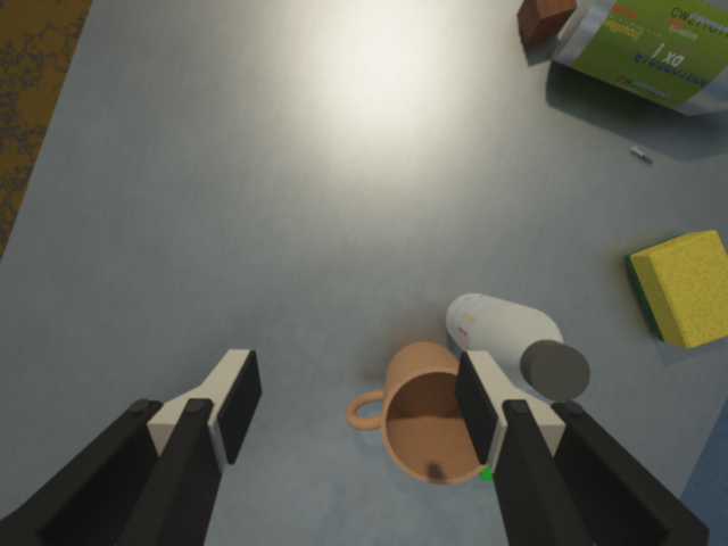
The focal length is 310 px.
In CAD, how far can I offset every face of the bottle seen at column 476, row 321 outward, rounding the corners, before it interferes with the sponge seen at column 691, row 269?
13.3 cm
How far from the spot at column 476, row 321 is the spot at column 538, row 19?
29.0 cm
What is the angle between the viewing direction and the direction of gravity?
5°
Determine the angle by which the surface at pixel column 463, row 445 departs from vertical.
2°
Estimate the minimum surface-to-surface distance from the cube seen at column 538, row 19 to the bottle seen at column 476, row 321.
26.1 cm
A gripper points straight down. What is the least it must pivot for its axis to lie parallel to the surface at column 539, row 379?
89°
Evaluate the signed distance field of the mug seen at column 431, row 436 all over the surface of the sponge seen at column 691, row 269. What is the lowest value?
18.9 cm
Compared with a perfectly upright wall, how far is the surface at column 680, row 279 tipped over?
90°
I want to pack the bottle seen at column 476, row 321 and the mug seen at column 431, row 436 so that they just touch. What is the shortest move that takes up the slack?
0.8 cm
